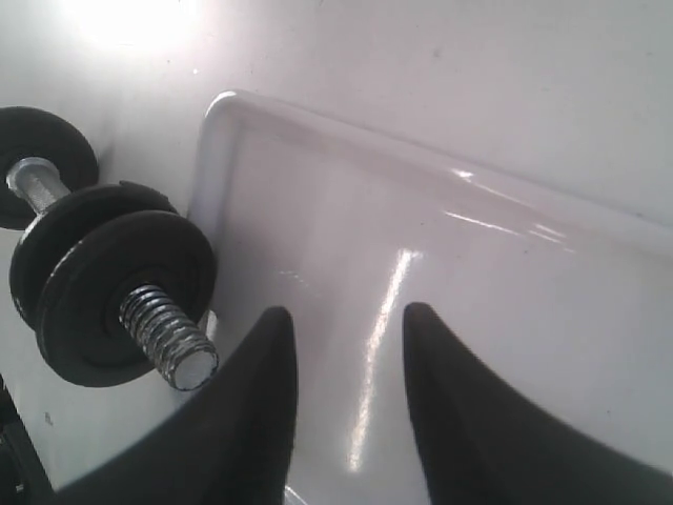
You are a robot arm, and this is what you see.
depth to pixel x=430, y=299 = 20.7cm
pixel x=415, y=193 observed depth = 21.3cm
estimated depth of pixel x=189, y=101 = 30.1cm
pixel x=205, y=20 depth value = 29.0cm
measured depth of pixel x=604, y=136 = 16.8cm
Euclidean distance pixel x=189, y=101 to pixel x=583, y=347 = 23.9cm
